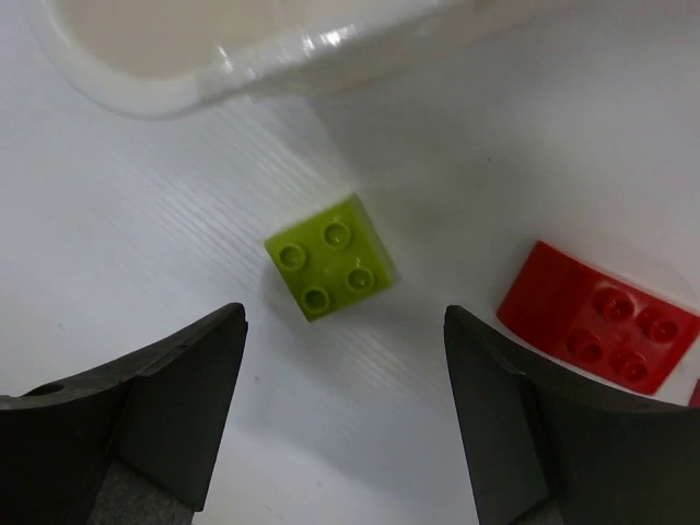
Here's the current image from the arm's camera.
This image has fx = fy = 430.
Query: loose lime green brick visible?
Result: Yep.
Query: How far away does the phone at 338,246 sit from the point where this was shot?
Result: The camera can't see the phone from here.
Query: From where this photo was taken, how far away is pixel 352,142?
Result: 145 millimeters.
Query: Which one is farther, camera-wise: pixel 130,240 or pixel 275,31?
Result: Pixel 130,240.
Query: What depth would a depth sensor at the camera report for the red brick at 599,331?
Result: 137 millimeters.
